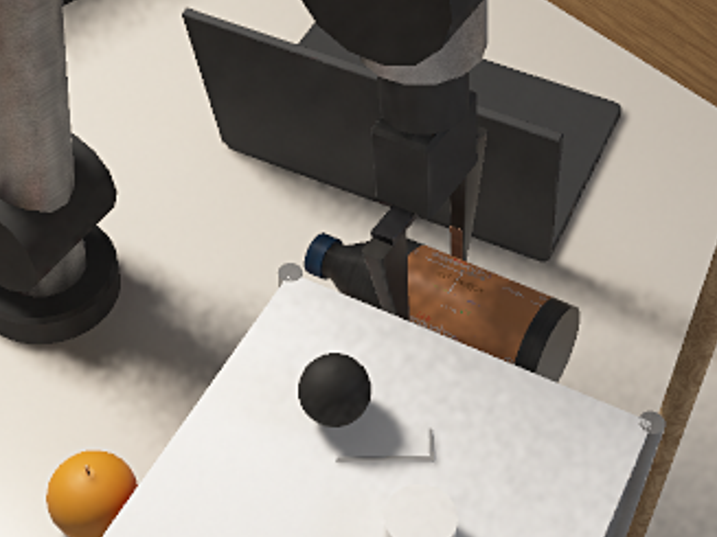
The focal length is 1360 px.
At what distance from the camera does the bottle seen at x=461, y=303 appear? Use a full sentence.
Relative to the camera, the bottle seen at x=461, y=303 sits at a depth of 0.864 meters.
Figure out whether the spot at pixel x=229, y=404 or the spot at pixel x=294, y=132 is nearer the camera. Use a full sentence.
Of the spot at pixel x=294, y=132 and the spot at pixel x=229, y=404, nearest the camera position is the spot at pixel x=229, y=404.
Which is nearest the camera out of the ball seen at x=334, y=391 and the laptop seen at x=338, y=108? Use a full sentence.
Looking at the ball seen at x=334, y=391 and the laptop seen at x=338, y=108, the camera sits closer to the ball.
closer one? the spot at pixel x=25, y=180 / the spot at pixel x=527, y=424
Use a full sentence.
Between the spot at pixel x=25, y=180 and the spot at pixel x=527, y=424, the lens is nearest to the spot at pixel x=527, y=424.
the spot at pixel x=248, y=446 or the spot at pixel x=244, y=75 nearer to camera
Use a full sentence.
Looking at the spot at pixel x=248, y=446 and the spot at pixel x=244, y=75, what sits nearer the lens is the spot at pixel x=248, y=446.
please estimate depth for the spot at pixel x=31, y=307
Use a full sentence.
From the look of it, the spot at pixel x=31, y=307 is 1.132 meters from the camera.
